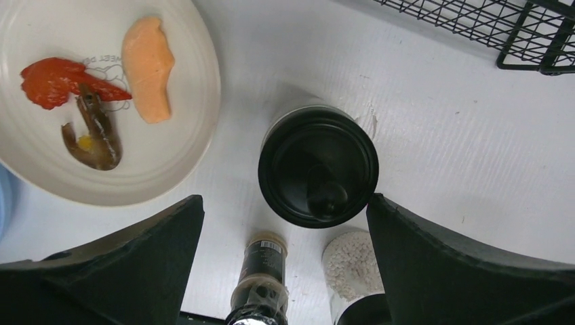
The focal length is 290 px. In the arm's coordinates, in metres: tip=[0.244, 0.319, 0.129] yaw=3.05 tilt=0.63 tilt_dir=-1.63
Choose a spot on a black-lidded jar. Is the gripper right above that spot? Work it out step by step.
Black-lidded jar: pixel (317, 165)
Where the gripper would land: (285, 199)
Offset right in the image ≈ 0.016 m
Offset up in the image ≈ 0.020 m
Image right, in the arm's axes = (cos(yaw), sin(yaw)) = (cos(3.05), sin(3.05)) = (-0.996, 0.091)
Image up, in the arm's axes = (-sin(yaw), cos(yaw)) = (-0.091, -0.996)
Move = offset right · image right + offset up · image up = 0.016 · (-0.996, 0.091) + 0.020 · (-0.091, -0.996) = (-0.018, -0.018) m
New position = tip + move = (0.244, 0.319) + (-0.018, -0.018) = (0.226, 0.301) m
Length of the move = √((-0.018)² + (-0.018)²) = 0.025 m
Lined up (within 0.02 m)? 0.025 ≥ 0.02, so no
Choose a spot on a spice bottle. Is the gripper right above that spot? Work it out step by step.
Spice bottle: pixel (262, 284)
Where the gripper would land: (285, 199)
Offset right in the image ≈ -0.017 m
Offset up in the image ≈ -0.075 m
Image right, in the arm's axes = (cos(yaw), sin(yaw)) = (cos(3.05), sin(3.05)) = (-0.996, 0.091)
Image up, in the arm's axes = (-sin(yaw), cos(yaw)) = (-0.091, -0.996)
Move = offset right · image right + offset up · image up = -0.017 · (-0.996, 0.091) + (-0.075) · (-0.091, -0.996) = (0.024, 0.073) m
New position = tip + move = (0.244, 0.319) + (0.024, 0.073) = (0.268, 0.392) m
Length of the move = √(0.024² + 0.073²) = 0.077 m
Lined up (within 0.02 m)? 0.077 ≥ 0.02, so no
